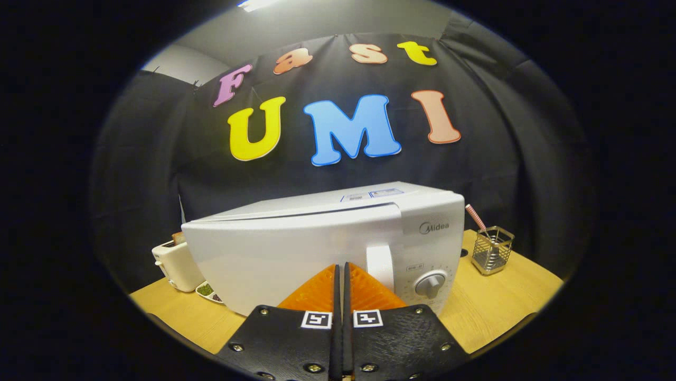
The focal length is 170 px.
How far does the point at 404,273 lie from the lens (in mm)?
160

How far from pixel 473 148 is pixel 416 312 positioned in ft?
2.38

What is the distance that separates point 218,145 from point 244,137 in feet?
0.56

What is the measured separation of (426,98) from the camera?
0.55m

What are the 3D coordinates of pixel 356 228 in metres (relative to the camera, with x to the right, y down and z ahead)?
(0.012, 0.031, 0.149)

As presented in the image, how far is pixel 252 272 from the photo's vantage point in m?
0.17

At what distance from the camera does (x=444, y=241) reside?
0.15 m

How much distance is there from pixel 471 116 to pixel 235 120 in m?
1.08

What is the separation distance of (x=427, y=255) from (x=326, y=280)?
0.351 ft

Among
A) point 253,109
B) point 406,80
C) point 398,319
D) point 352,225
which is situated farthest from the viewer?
point 253,109

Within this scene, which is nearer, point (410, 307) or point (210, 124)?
point (410, 307)

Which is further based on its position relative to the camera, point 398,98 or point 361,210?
point 398,98

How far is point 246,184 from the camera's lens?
66.4 centimetres

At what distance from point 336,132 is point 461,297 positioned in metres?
0.68

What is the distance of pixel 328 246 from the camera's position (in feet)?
0.51

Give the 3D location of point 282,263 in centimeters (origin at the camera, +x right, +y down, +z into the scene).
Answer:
(-6.4, 8.0, 16.3)

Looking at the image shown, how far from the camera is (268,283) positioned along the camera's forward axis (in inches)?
6.84

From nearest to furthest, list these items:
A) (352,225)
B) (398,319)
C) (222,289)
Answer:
(398,319), (352,225), (222,289)

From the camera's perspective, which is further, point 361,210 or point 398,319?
point 361,210

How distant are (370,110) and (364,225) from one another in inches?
23.64

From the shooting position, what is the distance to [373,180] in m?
0.60

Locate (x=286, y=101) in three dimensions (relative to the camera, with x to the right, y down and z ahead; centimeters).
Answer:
(-24.5, -47.6, 61.6)

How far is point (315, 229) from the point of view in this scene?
0.15 metres
